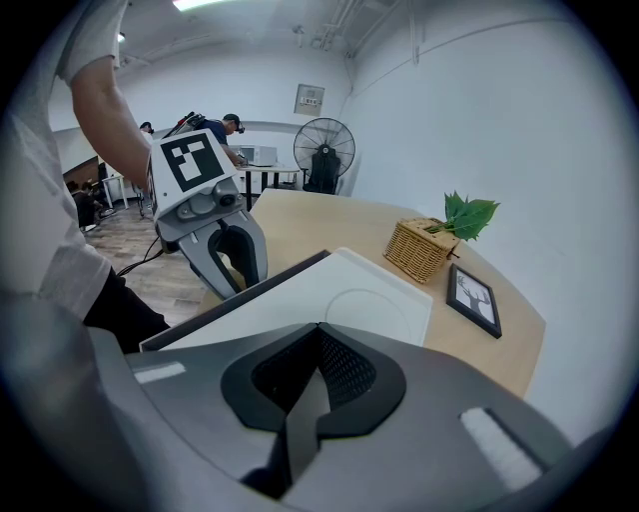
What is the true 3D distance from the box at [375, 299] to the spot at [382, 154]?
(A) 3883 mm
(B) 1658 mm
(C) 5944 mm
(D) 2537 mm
B
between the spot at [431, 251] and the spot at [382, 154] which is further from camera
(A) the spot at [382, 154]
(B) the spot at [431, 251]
A
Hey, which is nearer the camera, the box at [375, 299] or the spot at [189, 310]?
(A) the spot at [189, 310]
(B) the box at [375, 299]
B
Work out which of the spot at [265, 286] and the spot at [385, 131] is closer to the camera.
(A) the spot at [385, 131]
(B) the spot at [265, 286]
B
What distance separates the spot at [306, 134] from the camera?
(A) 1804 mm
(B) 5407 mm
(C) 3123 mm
A
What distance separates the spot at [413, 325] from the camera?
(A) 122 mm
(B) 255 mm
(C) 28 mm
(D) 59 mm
A
